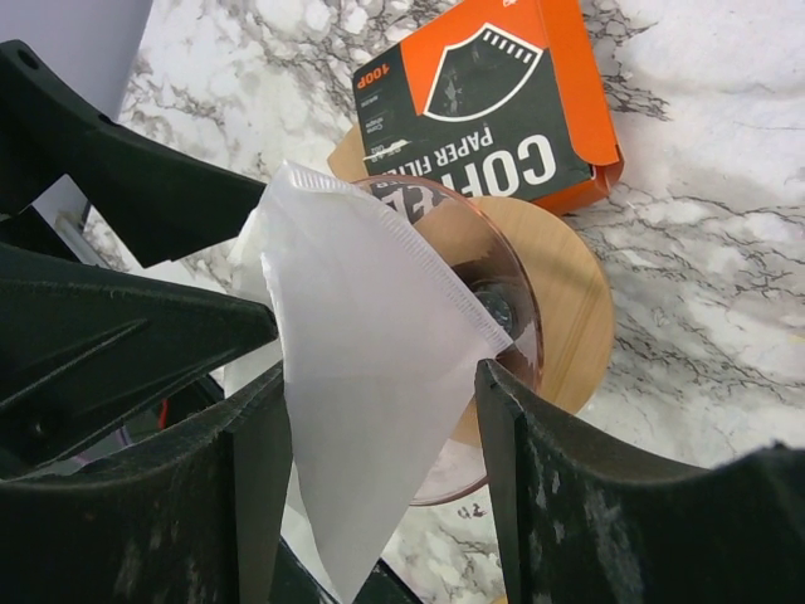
Of the two candidates, the coffee filter @ (365, 277) and the dripper @ (566, 290), the one nearest the TCP is the coffee filter.
